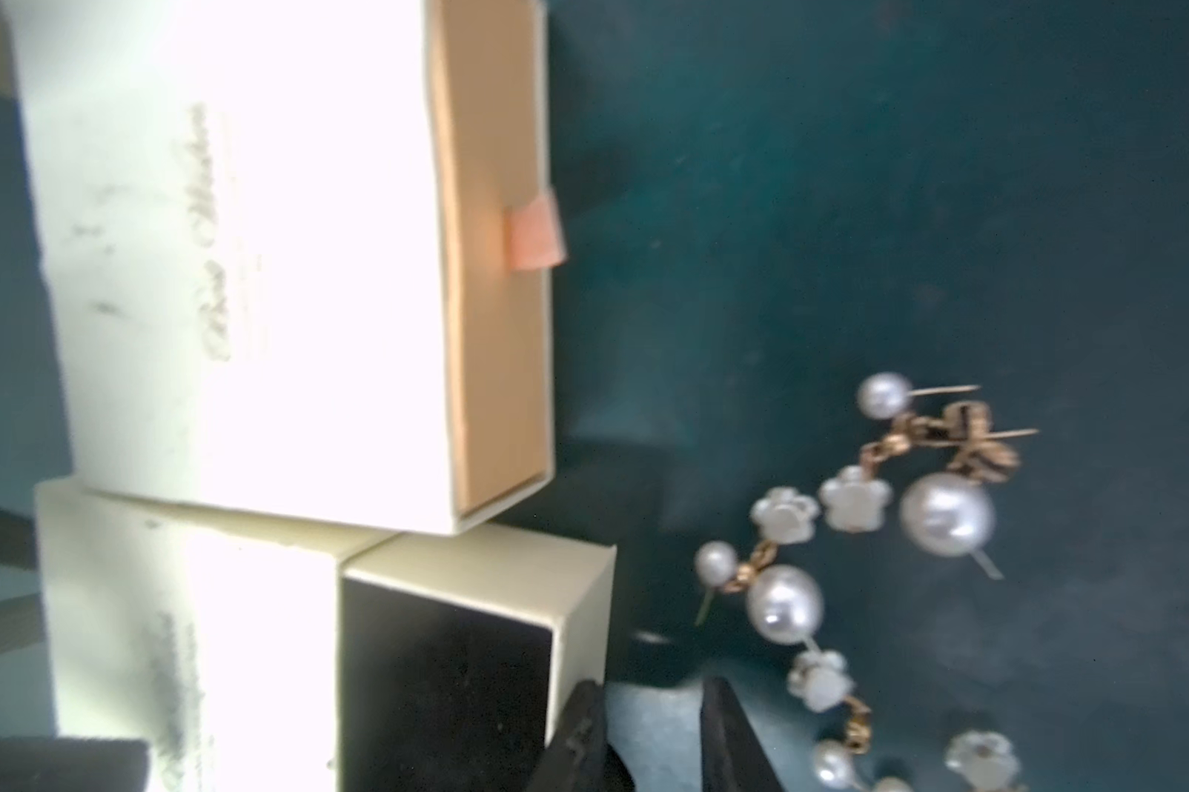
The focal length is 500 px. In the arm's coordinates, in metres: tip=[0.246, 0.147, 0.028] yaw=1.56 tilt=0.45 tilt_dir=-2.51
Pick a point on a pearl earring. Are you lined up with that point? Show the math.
Pearl earring: at (981, 757)
Where the gripper would land: (658, 659)
Gap right in the image ≈ 0.064 m
Gap up in the image ≈ -0.008 m
Image right, in the arm's axes = (cos(yaw), sin(yaw)) = (cos(1.56), sin(1.56)) = (0.011, 1.000)
Image up, in the arm's axes = (-sin(yaw), cos(yaw)) = (-1.000, 0.011)
Move = gap right × image right + gap up × image up = 0.064 × (0.011, 1.000) + (-0.008) × (-1.000, 0.011) = (0.009, 0.064) m
New position = tip + move = (0.246, 0.147) + (0.009, 0.064) = (0.255, 0.211) m
Length of the move = √(0.009² + 0.064²) = 0.065 m
Lined up (within 0.02 m)? 0.065 ≥ 0.02, so no
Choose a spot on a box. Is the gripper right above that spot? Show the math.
Box: at (343, 673)
Where the gripper would land: (658, 659)
Gap right in the image ≈ -0.052 m
Gap up in the image ≈ 0.008 m (measured parallel to the ground, though from here the point appears below the landing spot)
Image right, in the arm's axes = (cos(yaw), sin(yaw)) = (cos(1.56), sin(1.56)) = (0.011, 1.000)
Image up, in the arm's axes = (-sin(yaw), cos(yaw)) = (-1.000, 0.011)
Move = gap right × image right + gap up × image up = -0.052 × (0.011, 1.000) + 0.008 × (-1.000, 0.011) = (-0.009, -0.052) m
New position = tip + move = (0.246, 0.147) + (-0.009, -0.052) = (0.237, 0.095) m
Length of the move = √((-0.009)² + (-0.052)²) = 0.053 m
Lined up (within 0.02 m)? 0.053 ≥ 0.02, so no
